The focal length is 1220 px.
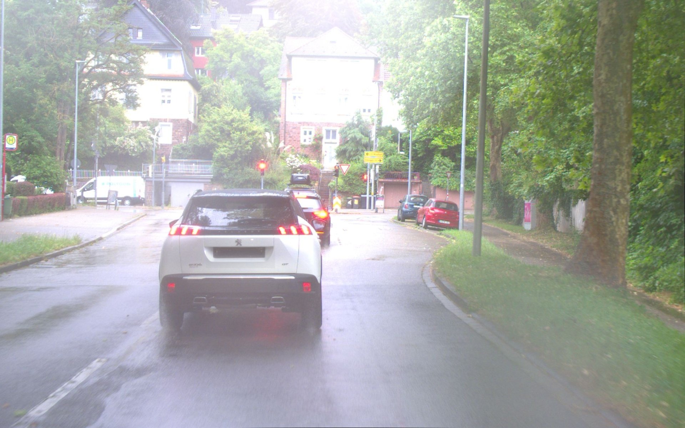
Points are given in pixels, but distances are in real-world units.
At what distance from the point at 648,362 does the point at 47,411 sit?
4.56 m

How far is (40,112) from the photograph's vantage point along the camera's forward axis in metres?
75.5

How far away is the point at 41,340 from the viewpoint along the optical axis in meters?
12.2

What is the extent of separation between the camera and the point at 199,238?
12369mm

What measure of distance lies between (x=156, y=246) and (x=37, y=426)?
15.5 ft

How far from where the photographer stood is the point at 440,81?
53.5 meters

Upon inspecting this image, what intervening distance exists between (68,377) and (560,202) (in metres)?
40.2

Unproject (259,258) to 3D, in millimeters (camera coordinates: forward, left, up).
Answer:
(12371, 816, -490)

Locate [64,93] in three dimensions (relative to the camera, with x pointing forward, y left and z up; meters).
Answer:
(73.49, 16.59, 6.95)

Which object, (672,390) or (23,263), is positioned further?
(23,263)

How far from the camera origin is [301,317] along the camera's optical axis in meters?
12.6

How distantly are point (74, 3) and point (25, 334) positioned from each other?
219ft

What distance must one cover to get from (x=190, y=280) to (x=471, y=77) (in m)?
40.4

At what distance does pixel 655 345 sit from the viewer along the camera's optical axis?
36.6ft

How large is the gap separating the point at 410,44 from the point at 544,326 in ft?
157

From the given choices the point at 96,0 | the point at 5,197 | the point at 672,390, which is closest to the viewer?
the point at 672,390

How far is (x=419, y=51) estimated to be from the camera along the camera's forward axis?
196ft

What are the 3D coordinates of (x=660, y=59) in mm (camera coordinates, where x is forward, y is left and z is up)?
(24994, -6550, 3051)

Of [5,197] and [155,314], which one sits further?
[5,197]

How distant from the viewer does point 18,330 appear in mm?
13159

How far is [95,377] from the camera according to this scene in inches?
391

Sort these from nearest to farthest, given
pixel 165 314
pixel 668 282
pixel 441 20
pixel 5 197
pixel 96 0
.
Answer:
pixel 165 314 < pixel 668 282 < pixel 5 197 < pixel 441 20 < pixel 96 0

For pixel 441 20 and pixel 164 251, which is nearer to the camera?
pixel 164 251
